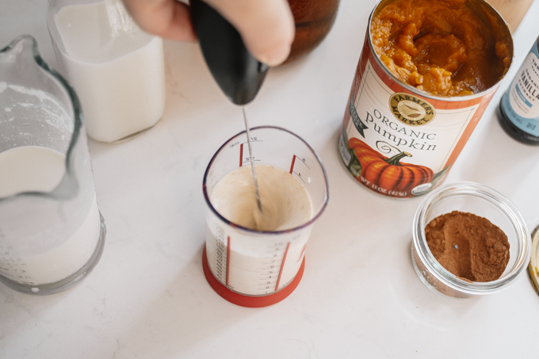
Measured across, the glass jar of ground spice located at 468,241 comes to 2.9 in.
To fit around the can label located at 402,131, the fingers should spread 3.0 in.
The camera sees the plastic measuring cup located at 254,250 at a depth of 16.2 in.
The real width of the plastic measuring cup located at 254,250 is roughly 2.5 in.
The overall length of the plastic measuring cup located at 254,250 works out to 4.2 in.
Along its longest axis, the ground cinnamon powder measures 2.3 in.
